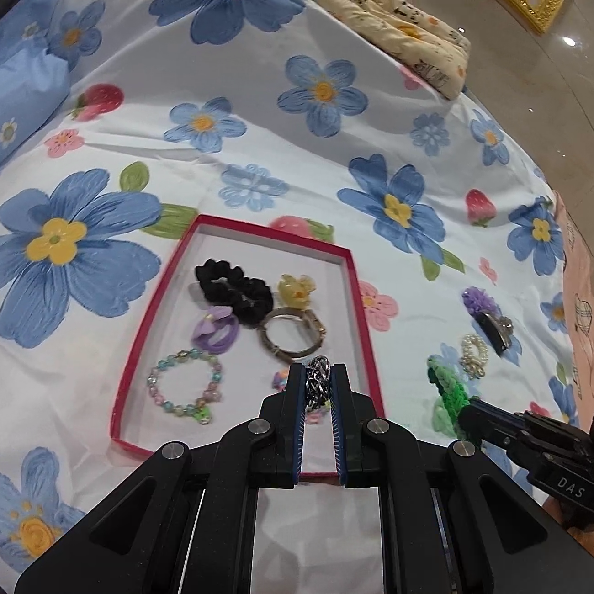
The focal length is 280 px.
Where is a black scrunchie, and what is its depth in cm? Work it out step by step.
Position in the image: (224, 285)
Edge pixels: (197, 266), (268, 312)
Apparent size = sqrt((268 - 197)^2 + (312 - 266)^2) = 85 px
Actual size: about 8.7 cm
Depth = focal length * actual size / apparent size = 280 * 8.7 / 85 = 28.7 cm
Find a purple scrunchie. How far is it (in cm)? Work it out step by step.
Position in the image: (219, 316)
Edge pixels: (200, 320), (236, 338)
Apparent size = sqrt((236 - 200)^2 + (338 - 320)^2) = 40 px
Actual size: about 3.7 cm
Depth = focal length * actual size / apparent size = 280 * 3.7 / 40 = 25.9 cm
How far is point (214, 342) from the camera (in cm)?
24.2
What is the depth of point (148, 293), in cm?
24.5
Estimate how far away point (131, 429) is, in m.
0.162
